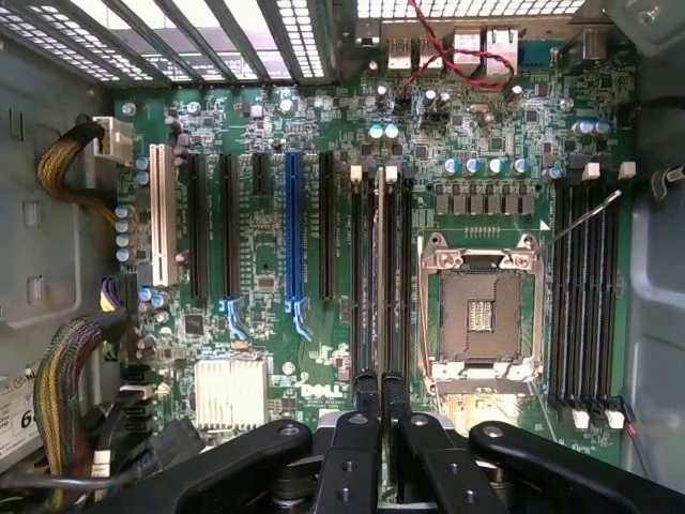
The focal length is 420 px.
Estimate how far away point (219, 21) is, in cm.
18.1
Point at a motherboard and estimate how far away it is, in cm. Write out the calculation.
Pixel: (315, 236)
Endpoints: (117, 231), (628, 254)
Span in pixels = √((628 − 117)² + (254 − 231)²) = 512 px
Physical span ≈ 31.5 cm
Distance from the camera = focal length × physical span / span in pixels = 420 × 31.5 / 512 = 25.8 cm
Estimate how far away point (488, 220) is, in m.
0.258
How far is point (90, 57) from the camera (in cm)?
21.6
